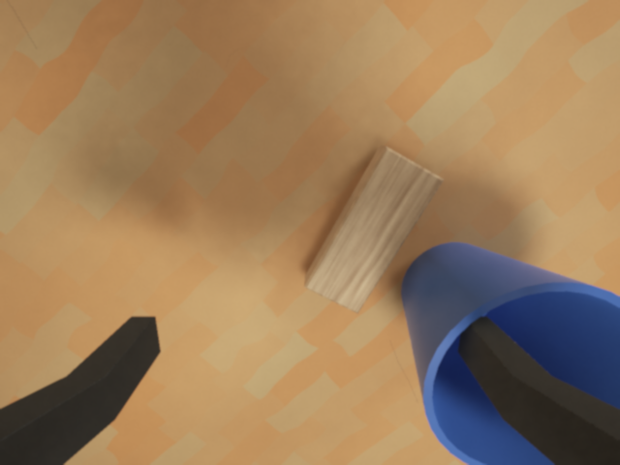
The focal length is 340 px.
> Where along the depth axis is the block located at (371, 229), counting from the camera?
Around 16.1 centimeters
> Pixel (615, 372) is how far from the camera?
Around 12.2 centimeters
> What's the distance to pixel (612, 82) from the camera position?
Around 15.7 centimeters
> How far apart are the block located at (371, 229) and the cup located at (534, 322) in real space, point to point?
Around 8.7 centimeters
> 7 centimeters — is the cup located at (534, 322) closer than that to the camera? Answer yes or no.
No
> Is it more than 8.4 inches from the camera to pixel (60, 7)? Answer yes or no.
No
